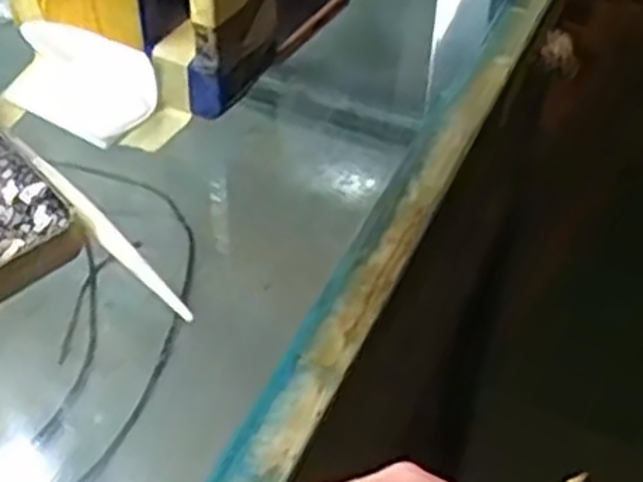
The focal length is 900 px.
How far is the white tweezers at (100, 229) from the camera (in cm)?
36.5
